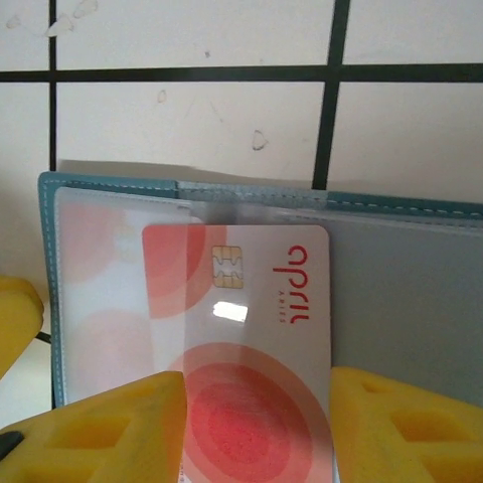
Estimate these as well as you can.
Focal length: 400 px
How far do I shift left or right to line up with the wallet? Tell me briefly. The left/right gap between the gripper fingers and the wallet measures 4.3cm to the right.
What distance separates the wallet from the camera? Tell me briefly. The camera is separated from the wallet by 8.7cm.
